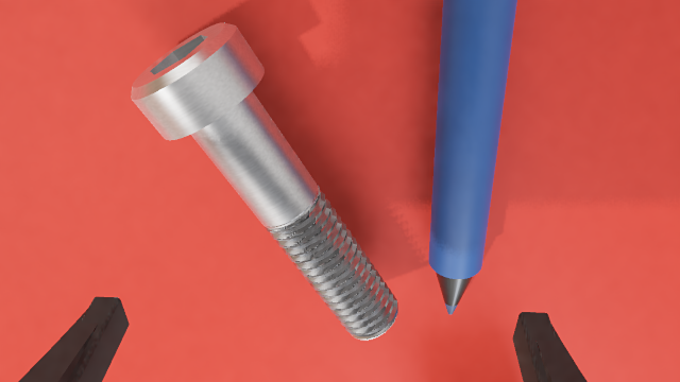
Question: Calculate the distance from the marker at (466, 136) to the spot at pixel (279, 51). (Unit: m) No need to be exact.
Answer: 0.04 m

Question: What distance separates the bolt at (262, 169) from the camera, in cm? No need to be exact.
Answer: 11 cm

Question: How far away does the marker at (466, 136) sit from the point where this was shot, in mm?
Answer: 112 mm

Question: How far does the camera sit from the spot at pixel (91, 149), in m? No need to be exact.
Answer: 0.13 m

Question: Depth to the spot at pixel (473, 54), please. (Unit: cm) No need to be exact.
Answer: 10 cm

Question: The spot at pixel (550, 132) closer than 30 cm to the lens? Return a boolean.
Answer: true

